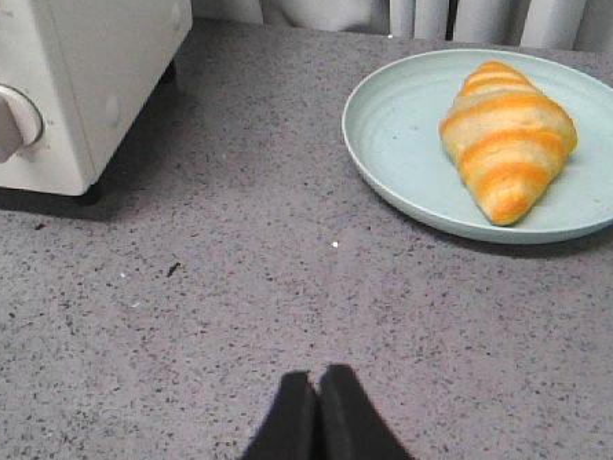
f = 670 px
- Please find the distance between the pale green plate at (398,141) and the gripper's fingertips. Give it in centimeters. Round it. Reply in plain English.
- 37 centimetres away.
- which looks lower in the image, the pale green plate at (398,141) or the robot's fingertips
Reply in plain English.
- In the image, the robot's fingertips appear lower than the pale green plate at (398,141).
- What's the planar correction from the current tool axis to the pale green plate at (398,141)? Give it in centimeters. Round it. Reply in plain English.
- Move 6 centimetres right and 3 centimetres down.
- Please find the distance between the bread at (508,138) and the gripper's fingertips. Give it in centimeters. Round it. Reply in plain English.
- 33 centimetres away.
